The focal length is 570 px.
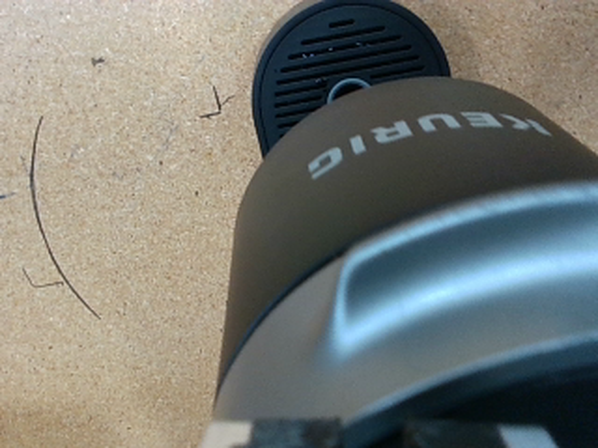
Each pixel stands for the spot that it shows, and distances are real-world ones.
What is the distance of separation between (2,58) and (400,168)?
12.49 inches

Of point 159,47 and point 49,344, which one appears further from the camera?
point 49,344

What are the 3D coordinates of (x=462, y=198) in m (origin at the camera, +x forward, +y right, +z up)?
(0.104, 0.028, 0.004)

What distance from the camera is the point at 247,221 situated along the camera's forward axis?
0.516 feet

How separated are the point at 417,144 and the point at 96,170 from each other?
1.009 ft

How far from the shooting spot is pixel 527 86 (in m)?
0.372

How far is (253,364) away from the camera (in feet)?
0.384

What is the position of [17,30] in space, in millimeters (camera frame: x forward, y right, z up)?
(338, -171, 113)

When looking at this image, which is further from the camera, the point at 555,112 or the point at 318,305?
the point at 555,112

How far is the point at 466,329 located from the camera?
0.109 metres

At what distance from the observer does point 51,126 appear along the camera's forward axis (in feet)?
1.204

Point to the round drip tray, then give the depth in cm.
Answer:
[348,64], 32.9 cm

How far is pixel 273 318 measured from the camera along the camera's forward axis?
0.114 m

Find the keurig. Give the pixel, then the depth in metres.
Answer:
[402, 224], 0.104 metres

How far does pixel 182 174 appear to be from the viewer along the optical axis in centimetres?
38.7

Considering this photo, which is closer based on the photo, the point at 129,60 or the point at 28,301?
the point at 129,60

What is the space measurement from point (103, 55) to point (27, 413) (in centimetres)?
31.5

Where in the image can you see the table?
(113,206)

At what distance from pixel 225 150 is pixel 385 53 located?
12.3cm

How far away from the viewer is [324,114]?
16.1cm
